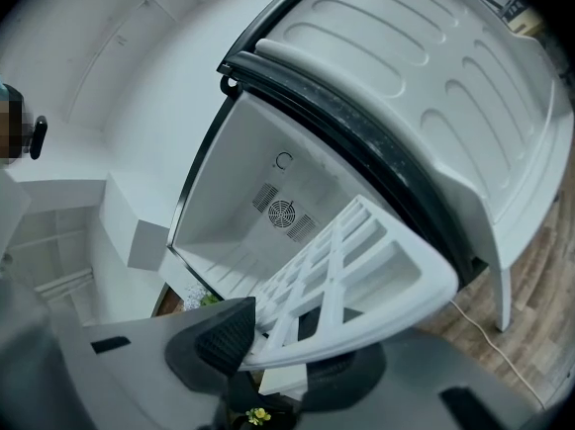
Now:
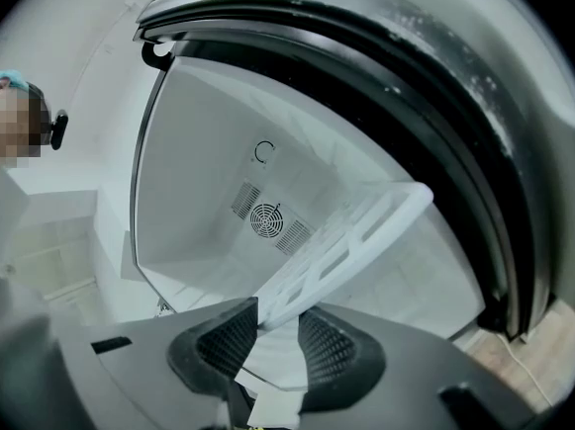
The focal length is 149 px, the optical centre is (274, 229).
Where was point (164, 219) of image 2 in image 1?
[205, 208]
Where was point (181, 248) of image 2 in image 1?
[209, 234]
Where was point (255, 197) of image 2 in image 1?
[273, 195]
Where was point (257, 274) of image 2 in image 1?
[269, 258]
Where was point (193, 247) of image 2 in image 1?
[217, 234]
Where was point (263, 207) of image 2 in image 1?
[280, 202]
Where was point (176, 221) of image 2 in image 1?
[211, 211]
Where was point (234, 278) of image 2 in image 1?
[251, 260]
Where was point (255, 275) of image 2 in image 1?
[268, 258]
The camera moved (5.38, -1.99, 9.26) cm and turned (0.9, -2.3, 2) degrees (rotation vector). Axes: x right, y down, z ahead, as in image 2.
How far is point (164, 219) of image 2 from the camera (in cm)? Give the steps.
In image 1: (205, 208)
Lens distortion: too large to triangulate
Depth by eye ≈ 23.9 cm
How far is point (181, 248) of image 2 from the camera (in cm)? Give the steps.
In image 1: (209, 234)
Lens distortion: too large to triangulate
Depth by eye ≈ 33.0 cm
